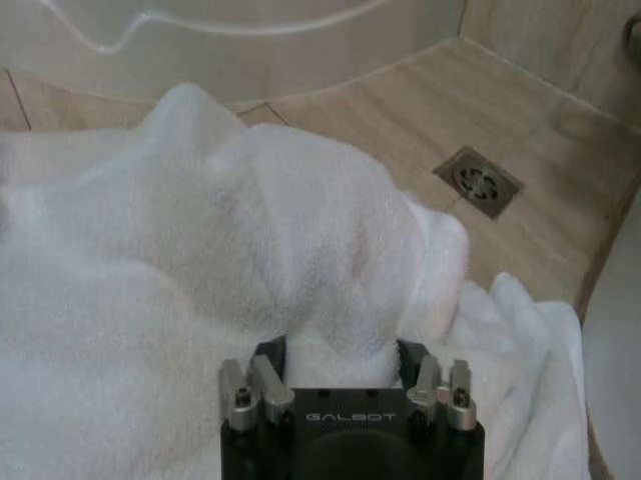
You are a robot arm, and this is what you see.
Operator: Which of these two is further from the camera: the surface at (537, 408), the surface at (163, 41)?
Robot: The surface at (163, 41).
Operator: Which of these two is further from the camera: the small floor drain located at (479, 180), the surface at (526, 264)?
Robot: The small floor drain located at (479, 180).
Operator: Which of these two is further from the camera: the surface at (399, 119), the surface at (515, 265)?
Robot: The surface at (399, 119).
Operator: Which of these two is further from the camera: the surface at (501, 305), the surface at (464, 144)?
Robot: The surface at (464, 144).
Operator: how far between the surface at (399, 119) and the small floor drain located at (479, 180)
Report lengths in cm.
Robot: 15.2 cm.
